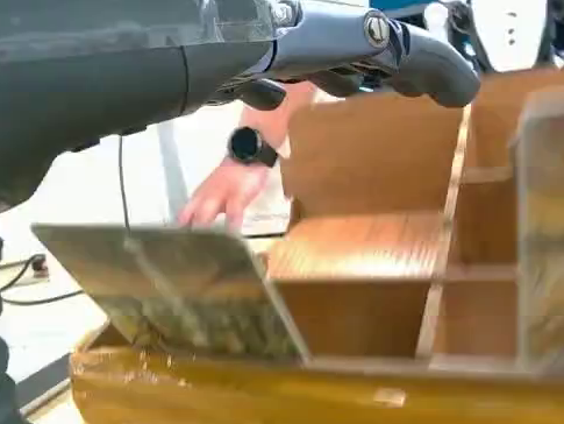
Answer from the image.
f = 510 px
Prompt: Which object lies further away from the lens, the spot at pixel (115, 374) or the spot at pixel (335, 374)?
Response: the spot at pixel (115, 374)

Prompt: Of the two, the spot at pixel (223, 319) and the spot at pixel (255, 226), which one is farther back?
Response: the spot at pixel (255, 226)

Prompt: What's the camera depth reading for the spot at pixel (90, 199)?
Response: 63 centimeters

